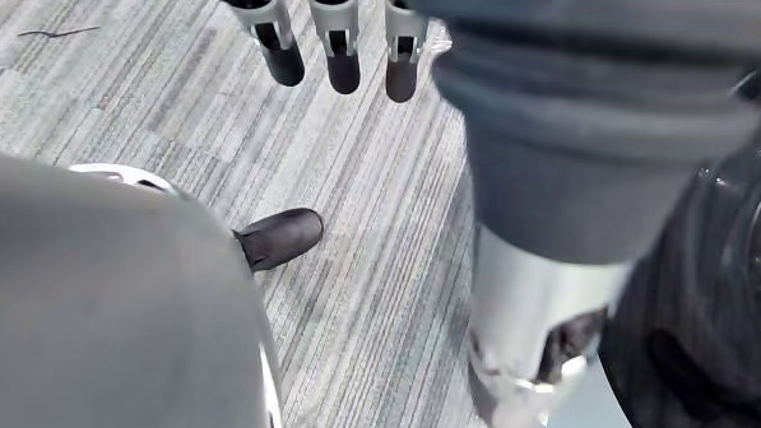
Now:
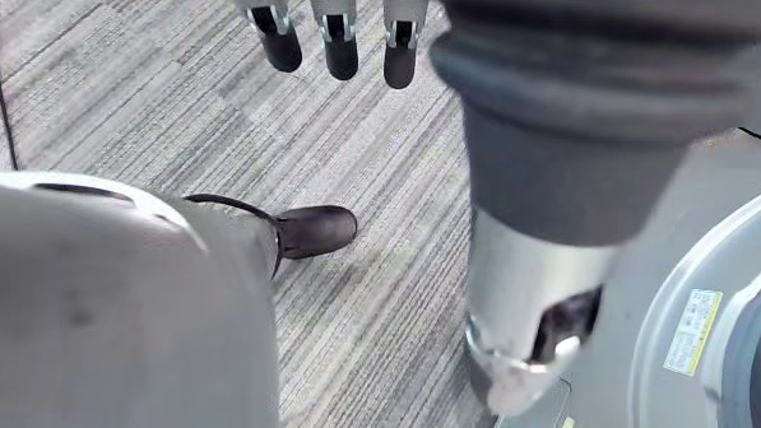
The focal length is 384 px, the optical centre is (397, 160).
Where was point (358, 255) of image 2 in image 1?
[331, 248]
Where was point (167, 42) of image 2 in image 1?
[82, 91]
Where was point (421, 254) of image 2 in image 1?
[391, 231]
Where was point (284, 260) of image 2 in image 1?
[258, 272]
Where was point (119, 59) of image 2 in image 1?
[37, 120]
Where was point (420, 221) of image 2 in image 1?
[382, 201]
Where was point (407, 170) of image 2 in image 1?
[358, 156]
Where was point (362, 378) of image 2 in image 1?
[363, 363]
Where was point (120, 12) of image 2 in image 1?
[25, 72]
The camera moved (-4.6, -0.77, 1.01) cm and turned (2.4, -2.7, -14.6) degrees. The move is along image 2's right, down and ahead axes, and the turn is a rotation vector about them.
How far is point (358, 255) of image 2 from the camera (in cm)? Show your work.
Same point in image 1: (331, 248)
Lens distortion: small
Corrected for the turn = (331, 248) rotated by (-2.4, 2.7, 14.6) degrees = (327, 247)
Disparity in x = 327 - 358 = -31 px
Pixels from centre = 327 - 397 = -70 px
Depth = (focal length · move right - pixels from centre · move ahead) / disparity = (384 · (-4.6) - (-70) · 1.01) / (-31) = (-1766.4 - (-70.7)) / (-31) = -1695.7 / (-31) = 54.7 cm
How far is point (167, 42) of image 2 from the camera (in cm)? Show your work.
Same point in image 1: (82, 91)
Lens distortion: small
Corrected for the turn = (82, 91) rotated by (-2.4, 2.7, 14.6) degrees = (138, 38)
Disparity in x = 138 - 167 = -29 px
Pixels from centre = 138 - 397 = -259 px
Depth = (focal length · move right - pixels from centre · move ahead) / disparity = (384 · (-4.6) - (-259) · 1.01) / (-29) = (-1766.4 - (-261.59)) / (-29) = -1504.81 / (-29) = 51.9 cm
